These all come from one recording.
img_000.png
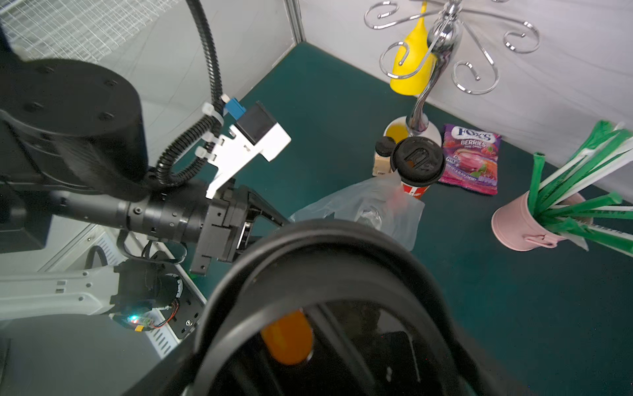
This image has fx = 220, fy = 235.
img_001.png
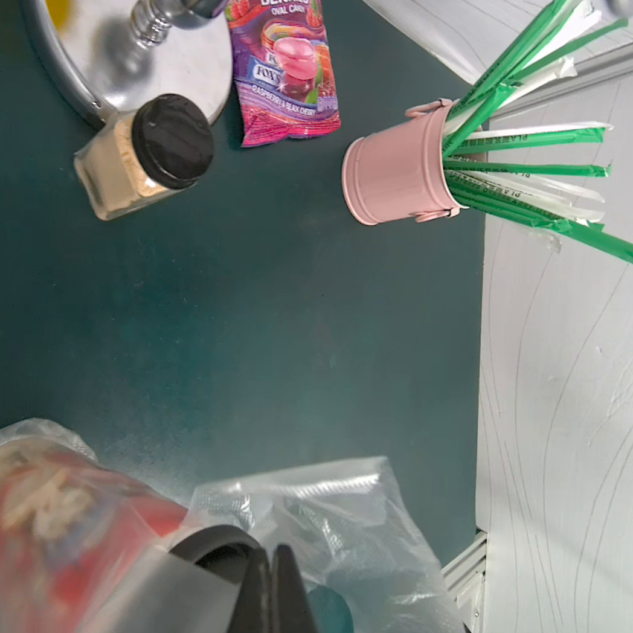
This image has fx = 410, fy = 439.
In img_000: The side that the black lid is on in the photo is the right.
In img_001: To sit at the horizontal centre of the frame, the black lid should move right.
